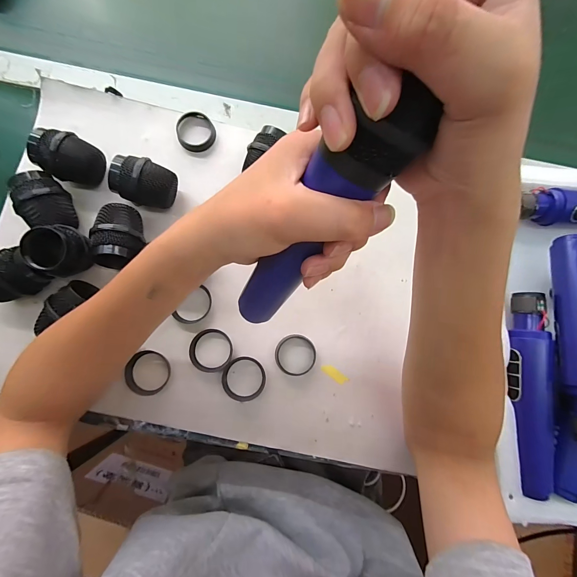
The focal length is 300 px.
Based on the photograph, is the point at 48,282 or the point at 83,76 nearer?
the point at 48,282

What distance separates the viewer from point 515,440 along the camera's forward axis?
0.284 metres

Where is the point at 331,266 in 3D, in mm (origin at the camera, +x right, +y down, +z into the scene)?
(26, -14, 186)

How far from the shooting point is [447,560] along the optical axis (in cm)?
21.7

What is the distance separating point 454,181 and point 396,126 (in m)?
0.043

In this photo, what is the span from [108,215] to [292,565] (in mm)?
409

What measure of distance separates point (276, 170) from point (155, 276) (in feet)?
0.327

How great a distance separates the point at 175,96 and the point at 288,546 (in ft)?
1.741

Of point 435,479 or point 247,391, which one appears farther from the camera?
point 247,391

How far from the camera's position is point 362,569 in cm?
37.6

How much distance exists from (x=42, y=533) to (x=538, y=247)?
50.3cm

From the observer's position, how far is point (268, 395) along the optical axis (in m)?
0.313

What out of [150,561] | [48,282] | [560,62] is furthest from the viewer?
[560,62]

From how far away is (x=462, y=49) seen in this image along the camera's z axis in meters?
0.094

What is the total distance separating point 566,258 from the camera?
0.295 m

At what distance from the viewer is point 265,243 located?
0.161 meters

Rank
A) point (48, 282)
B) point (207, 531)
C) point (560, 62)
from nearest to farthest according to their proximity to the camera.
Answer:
point (207, 531) < point (48, 282) < point (560, 62)

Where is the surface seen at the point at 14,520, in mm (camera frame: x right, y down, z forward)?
(-168, 142, 185)

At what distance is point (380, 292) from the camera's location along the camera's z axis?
13.25 inches

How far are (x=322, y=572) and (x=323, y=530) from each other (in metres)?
0.038

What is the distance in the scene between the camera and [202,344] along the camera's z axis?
32.0 centimetres

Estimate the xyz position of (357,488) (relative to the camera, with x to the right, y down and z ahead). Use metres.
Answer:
(0.098, 0.285, 0.429)

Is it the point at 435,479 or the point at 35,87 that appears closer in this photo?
the point at 435,479
